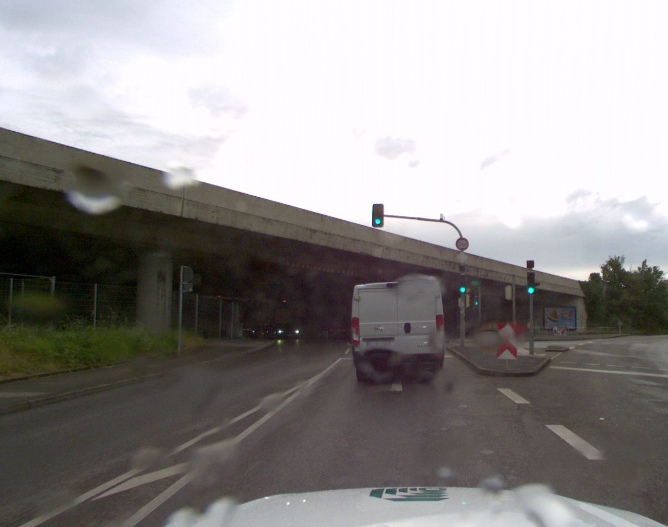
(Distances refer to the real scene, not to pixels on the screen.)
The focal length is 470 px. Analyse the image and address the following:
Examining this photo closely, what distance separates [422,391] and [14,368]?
9073 millimetres

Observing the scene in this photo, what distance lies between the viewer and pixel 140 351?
15946 millimetres

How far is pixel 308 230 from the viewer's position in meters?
26.2

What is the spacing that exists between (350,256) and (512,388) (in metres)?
22.0

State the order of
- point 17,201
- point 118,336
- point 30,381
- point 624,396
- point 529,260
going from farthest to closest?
point 17,201, point 529,260, point 118,336, point 30,381, point 624,396

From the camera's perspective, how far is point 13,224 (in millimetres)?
20649

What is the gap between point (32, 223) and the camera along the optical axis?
2069cm

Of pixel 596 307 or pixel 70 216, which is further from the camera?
pixel 596 307

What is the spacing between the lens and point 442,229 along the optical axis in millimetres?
20930

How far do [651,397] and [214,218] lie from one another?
19.3 m

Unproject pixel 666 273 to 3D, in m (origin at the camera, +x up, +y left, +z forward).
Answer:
(-1.28, -52.26, 67.20)

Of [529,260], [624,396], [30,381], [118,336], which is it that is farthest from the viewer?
[529,260]

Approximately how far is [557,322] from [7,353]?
173 feet

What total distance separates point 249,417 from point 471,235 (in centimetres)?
1576

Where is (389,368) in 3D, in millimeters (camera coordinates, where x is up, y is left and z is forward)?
(-2183, -1219, 9707)

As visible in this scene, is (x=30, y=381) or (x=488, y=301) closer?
(x=30, y=381)

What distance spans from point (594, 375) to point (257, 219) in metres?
17.5

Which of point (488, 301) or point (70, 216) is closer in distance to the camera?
point (70, 216)

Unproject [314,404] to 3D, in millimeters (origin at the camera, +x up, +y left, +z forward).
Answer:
(-2334, 285, 7807)

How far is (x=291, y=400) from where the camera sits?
822 centimetres

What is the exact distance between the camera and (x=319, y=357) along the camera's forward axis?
17.2m

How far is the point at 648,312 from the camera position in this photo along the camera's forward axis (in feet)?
212

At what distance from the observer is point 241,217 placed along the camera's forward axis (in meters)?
23.7
